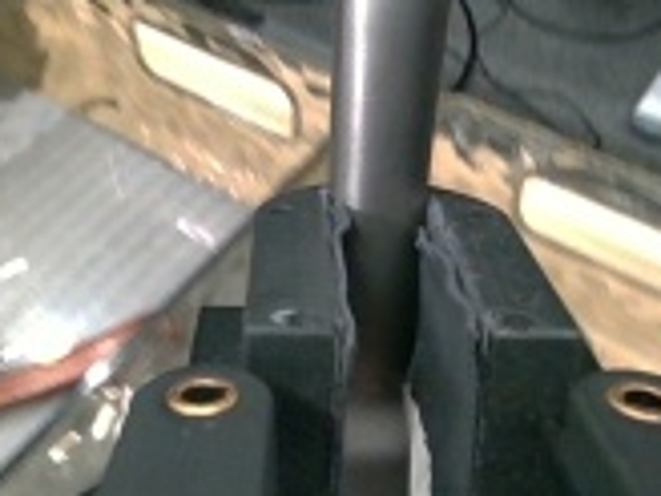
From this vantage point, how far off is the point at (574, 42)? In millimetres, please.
1473 mm, roughly.

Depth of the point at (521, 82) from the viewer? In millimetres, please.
1415 mm from the camera.

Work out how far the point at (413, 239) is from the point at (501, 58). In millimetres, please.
Roughly 1417 mm.

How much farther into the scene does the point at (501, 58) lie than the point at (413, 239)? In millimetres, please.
Approximately 1355 mm.

